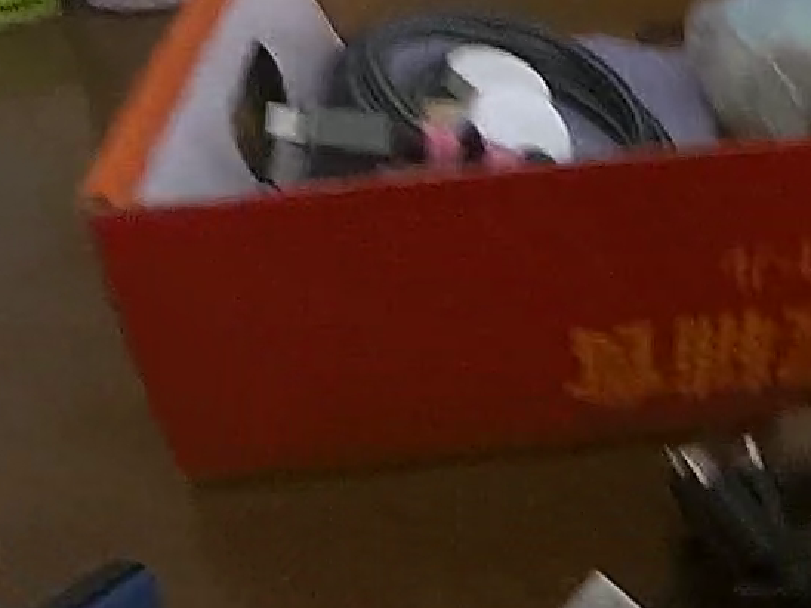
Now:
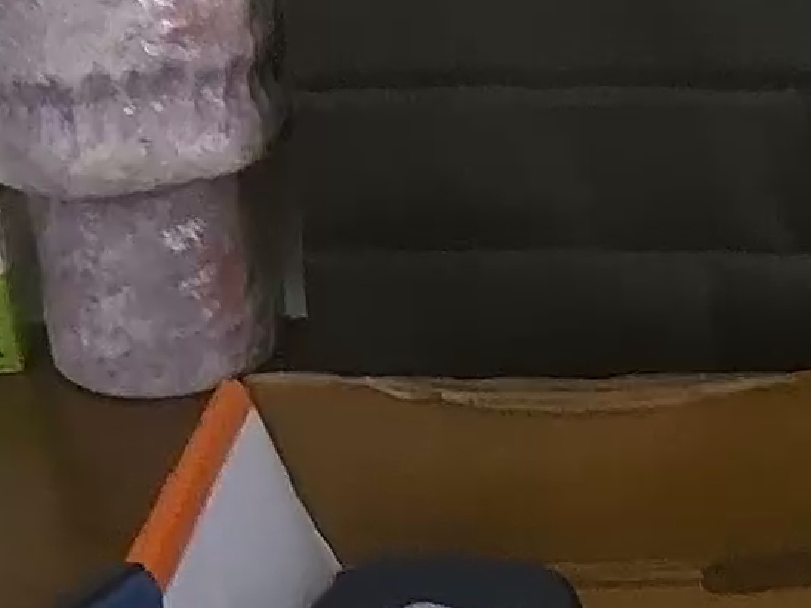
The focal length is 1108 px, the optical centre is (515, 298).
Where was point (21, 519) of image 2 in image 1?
[81, 89]
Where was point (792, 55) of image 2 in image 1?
out of view
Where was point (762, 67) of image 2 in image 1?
out of view
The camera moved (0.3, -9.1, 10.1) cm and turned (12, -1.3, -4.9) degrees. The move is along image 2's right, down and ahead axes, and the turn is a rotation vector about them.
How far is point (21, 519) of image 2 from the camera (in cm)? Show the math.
Same point in image 1: (81, 89)
Lens distortion: too large to triangulate
Estimated depth ≈ 36.5 cm
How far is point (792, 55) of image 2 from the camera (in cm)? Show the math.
Same point in image 1: out of view, so can't triangulate
Estimated depth ≈ 38.4 cm
